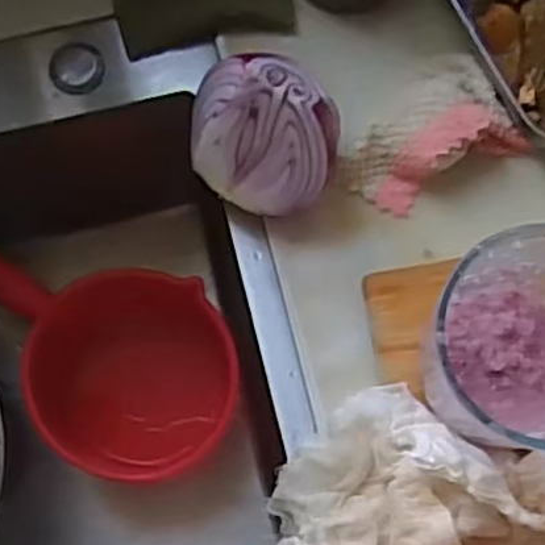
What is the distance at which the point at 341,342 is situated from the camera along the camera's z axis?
0.553 m

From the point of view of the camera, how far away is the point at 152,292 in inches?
26.57

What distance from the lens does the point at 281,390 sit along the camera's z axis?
545 mm

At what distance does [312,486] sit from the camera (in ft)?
1.705

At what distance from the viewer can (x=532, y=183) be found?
592mm

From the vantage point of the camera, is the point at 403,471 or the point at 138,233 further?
the point at 138,233

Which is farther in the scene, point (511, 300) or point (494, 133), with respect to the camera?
point (494, 133)

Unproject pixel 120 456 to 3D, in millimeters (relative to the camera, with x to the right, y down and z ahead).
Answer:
(-126, 153, 680)

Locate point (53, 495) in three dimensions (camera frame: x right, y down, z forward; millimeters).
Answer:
(-201, 205, 746)

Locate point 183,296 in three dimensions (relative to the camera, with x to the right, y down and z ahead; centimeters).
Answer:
(-7.2, 2.1, 67.8)

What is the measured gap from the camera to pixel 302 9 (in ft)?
2.041

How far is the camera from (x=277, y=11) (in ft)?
2.015

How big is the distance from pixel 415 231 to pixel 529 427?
15.5 cm

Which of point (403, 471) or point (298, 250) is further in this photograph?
point (298, 250)

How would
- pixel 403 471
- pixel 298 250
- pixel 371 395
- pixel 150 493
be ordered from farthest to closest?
pixel 150 493, pixel 298 250, pixel 371 395, pixel 403 471

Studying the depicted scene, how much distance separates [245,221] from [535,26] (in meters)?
0.234

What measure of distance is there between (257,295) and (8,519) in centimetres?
36.5

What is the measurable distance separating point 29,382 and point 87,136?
8.27 inches

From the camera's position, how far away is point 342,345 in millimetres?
553

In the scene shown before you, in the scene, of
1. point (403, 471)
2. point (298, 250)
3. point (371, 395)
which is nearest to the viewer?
point (403, 471)

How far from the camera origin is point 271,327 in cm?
56.0

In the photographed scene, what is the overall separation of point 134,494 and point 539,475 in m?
0.392

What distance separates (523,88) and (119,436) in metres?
0.415
